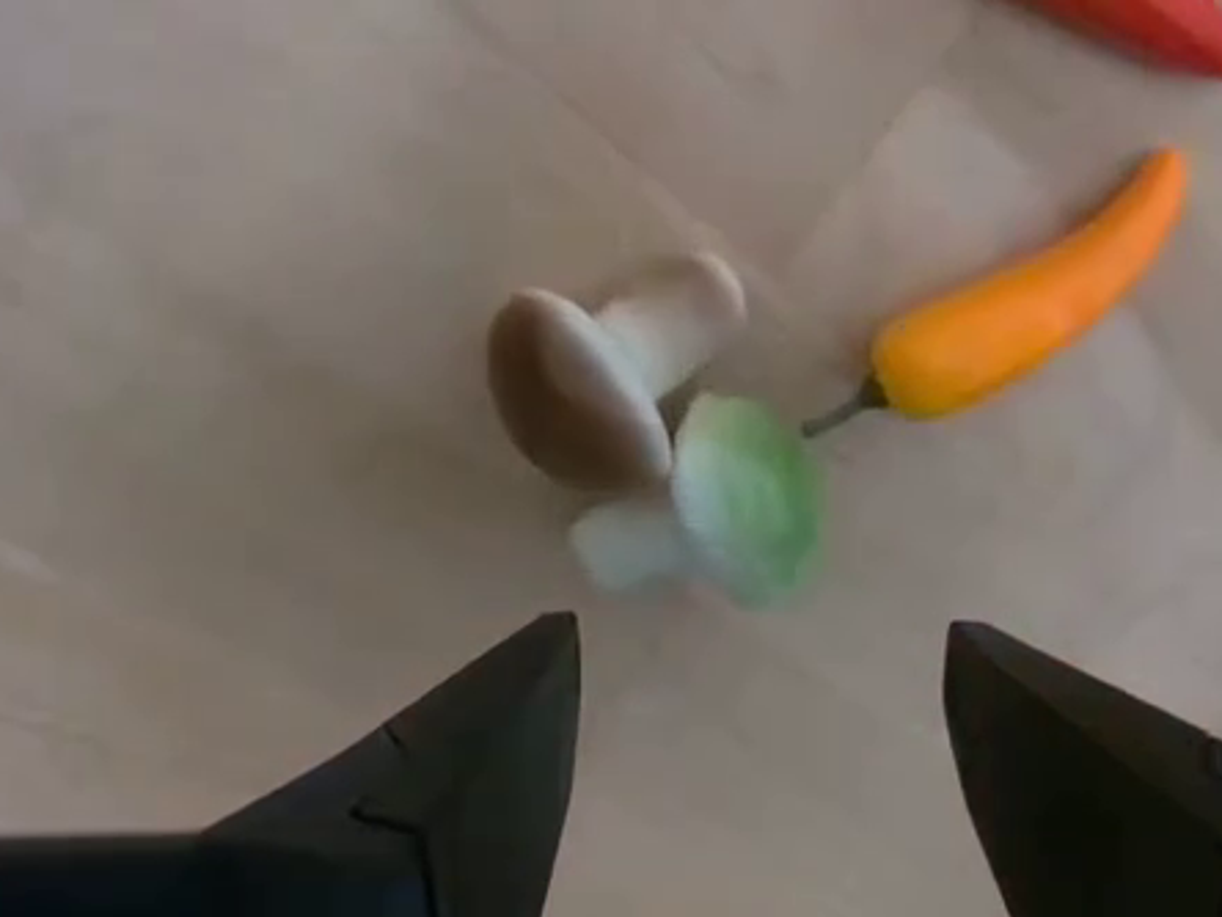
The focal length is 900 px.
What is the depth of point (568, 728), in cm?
9.7
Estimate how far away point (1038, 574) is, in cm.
14.2
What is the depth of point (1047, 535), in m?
0.14
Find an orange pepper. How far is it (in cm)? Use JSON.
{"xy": [975, 340], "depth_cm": 11.4}
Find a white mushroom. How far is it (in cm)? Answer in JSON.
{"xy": [584, 367], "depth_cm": 9.8}
